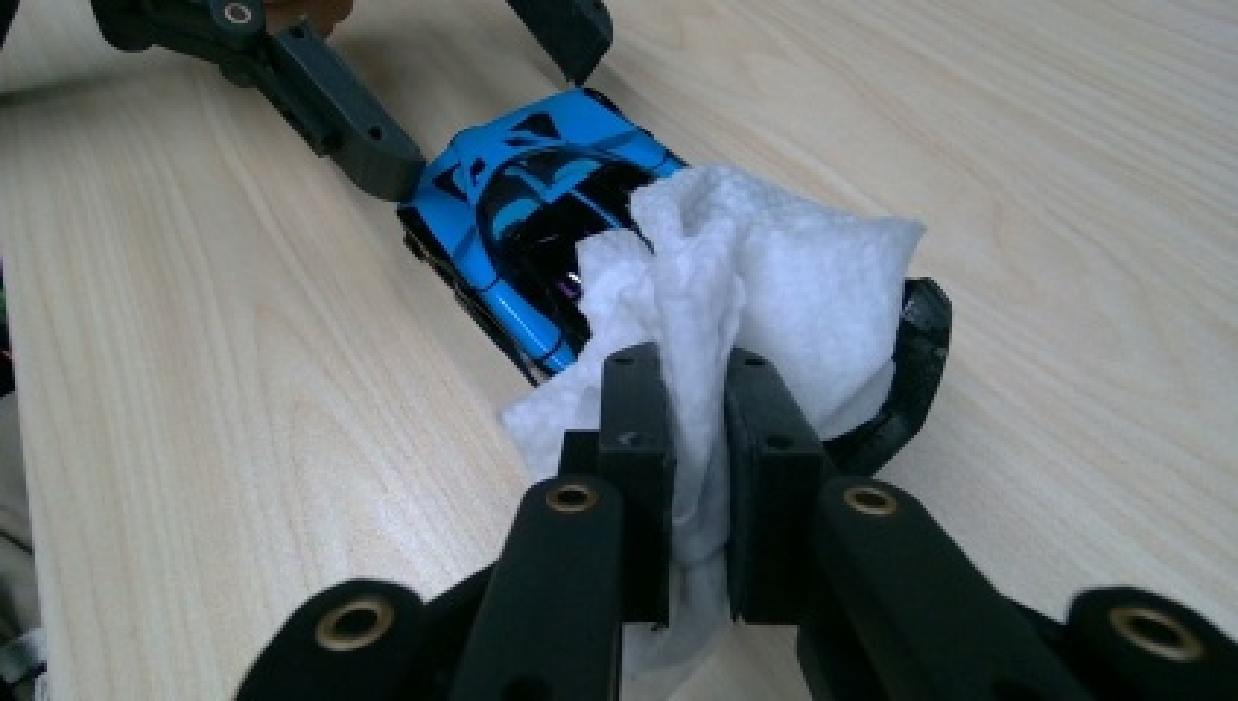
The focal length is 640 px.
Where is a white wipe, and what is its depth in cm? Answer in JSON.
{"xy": [772, 278], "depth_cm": 9.9}
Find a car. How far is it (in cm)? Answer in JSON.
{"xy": [529, 182], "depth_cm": 16.2}
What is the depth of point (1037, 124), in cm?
18.6
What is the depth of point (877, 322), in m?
0.097
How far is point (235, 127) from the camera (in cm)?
23.9
